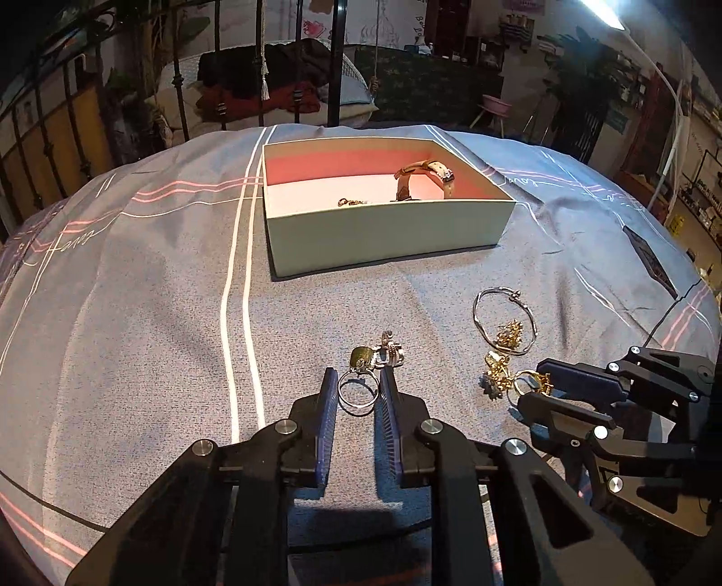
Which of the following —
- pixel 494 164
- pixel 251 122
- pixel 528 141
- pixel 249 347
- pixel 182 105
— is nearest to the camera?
pixel 249 347

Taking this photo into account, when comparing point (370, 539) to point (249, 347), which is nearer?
point (370, 539)

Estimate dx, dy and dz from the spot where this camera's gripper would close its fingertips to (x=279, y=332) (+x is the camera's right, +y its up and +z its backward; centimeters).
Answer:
(-4.4, 1.9, -1.7)

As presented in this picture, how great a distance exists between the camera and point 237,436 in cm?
10.8

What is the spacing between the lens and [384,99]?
1.900 meters

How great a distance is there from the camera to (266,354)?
0.138 m

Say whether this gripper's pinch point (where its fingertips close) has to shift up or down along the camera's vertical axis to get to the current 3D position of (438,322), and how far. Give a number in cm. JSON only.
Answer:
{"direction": "up", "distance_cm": 2.3}

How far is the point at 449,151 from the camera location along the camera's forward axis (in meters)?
0.258

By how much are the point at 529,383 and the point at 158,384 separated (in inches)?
8.18

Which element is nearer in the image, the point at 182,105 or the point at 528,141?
the point at 182,105

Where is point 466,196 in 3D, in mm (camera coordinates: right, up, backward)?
(109, 111, -255)

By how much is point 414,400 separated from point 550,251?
21.7 cm

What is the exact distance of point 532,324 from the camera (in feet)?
0.546

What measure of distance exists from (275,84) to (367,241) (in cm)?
140.1

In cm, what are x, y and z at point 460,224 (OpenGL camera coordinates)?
(7.7, 6.1, -19.7)

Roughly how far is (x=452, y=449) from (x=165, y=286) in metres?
0.192

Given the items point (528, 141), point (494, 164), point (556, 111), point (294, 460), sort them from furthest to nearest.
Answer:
point (528, 141) → point (556, 111) → point (494, 164) → point (294, 460)

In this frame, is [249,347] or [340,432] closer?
[340,432]

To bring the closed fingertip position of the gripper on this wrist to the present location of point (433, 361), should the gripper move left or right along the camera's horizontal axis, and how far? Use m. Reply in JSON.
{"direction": "right", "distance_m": 0.040}

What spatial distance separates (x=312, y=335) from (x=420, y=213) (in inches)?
4.20

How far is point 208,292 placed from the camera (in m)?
0.159

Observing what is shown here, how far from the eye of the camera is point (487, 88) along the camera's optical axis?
2.099m

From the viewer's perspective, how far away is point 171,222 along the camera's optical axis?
0.210 metres

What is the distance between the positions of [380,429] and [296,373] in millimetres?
50

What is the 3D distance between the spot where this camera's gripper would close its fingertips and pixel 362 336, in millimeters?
28

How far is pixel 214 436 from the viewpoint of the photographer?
0.345 ft

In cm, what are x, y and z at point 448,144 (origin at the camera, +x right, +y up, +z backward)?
(14.9, 27.1, -39.9)
